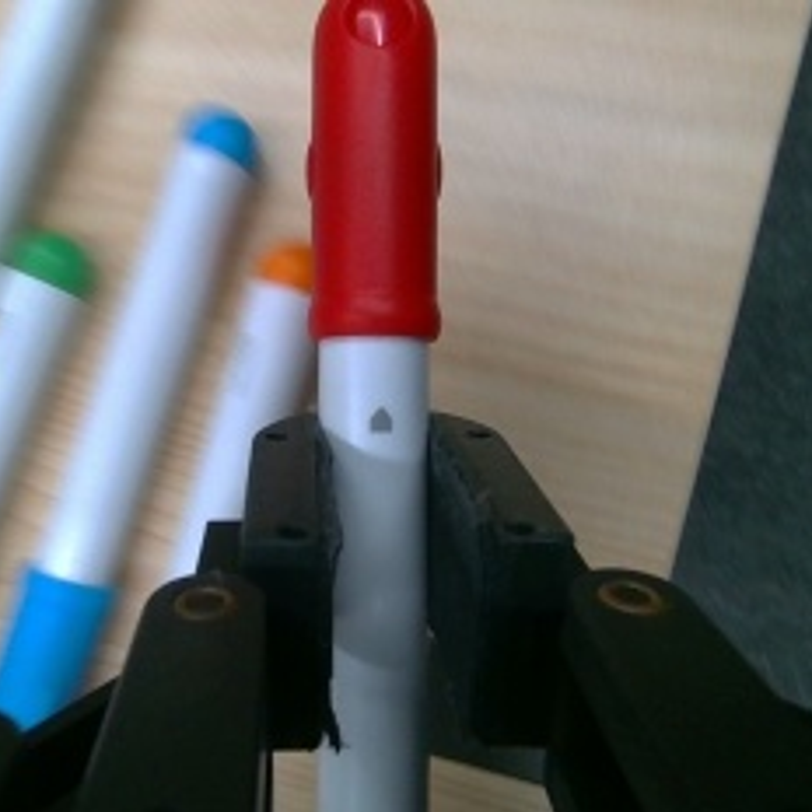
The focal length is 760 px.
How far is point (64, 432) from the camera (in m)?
0.152
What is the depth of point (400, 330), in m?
0.091
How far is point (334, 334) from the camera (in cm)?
9.5
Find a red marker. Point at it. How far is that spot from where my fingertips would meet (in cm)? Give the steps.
Where the fingertips would meet: at (366, 464), depth ≈ 11.2 cm
Red marker: at (372, 155), depth ≈ 9.0 cm
Ahead = object depth - fingertip depth = 9.0 - 11.2 = -2.2 cm
Right of the fingertips ≈ -0.1 cm
Down from the fingertips ≈ -3.8 cm
Distance = sqrt(ahead^2 + right^2 + down^2) = sqrt((-2.2)^2 + (-0.1)^2 + (-3.8)^2) = 4.4 cm
